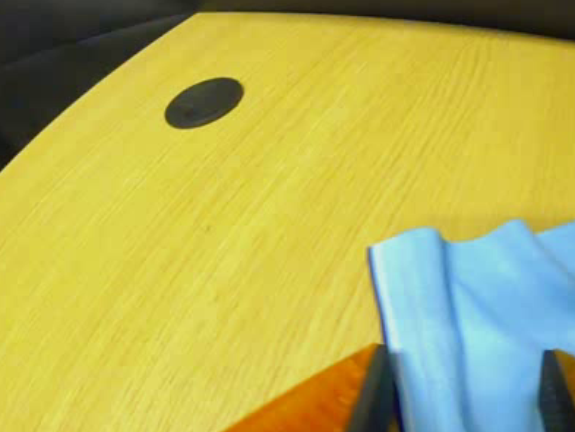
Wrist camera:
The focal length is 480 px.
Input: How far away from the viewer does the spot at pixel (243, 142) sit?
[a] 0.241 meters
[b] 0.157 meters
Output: a
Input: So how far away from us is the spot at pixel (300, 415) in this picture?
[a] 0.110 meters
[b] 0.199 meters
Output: a
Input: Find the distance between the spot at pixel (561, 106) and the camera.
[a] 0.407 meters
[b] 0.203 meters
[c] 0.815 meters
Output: b
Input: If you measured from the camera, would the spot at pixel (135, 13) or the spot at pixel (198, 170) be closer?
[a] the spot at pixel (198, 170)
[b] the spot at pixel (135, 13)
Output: a
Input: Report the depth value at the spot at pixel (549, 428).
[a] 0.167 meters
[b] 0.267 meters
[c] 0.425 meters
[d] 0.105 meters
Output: d
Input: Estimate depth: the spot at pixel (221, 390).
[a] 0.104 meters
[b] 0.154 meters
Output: b
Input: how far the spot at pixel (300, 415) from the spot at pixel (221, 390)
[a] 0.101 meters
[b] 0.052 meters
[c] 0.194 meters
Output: b
